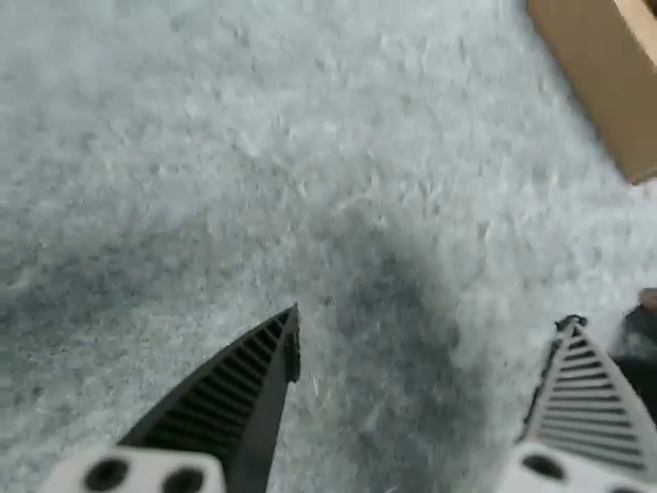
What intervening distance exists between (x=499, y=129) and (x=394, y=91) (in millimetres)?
71

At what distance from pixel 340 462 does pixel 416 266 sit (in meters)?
0.10

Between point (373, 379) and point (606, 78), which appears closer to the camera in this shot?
point (373, 379)

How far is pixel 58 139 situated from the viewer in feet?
0.68

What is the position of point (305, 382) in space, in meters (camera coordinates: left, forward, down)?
(0.011, 0.208, 0.061)

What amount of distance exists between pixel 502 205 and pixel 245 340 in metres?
0.20

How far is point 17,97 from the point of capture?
20.5 centimetres

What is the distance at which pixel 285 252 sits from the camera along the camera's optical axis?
22.2 cm

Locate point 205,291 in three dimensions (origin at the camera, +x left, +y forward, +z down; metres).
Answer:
(0.055, 0.206, 0.020)

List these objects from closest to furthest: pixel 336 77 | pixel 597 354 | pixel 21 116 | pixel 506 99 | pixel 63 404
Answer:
1. pixel 597 354
2. pixel 63 404
3. pixel 21 116
4. pixel 336 77
5. pixel 506 99

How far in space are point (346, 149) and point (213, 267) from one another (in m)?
0.10

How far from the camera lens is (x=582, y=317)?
0.26m

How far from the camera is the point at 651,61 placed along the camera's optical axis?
10.54 inches

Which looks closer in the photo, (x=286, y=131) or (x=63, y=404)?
(x=63, y=404)

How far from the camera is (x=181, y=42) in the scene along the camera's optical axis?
0.24 m

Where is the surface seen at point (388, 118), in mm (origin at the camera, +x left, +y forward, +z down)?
(-33, 263, -72)

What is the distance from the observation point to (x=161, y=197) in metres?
0.21

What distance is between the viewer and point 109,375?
0.610ft

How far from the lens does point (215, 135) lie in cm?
22.9

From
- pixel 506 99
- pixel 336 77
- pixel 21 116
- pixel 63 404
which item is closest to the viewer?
pixel 63 404

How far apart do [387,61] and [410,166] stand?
68mm

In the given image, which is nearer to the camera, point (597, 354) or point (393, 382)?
point (597, 354)

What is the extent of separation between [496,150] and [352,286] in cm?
12.9
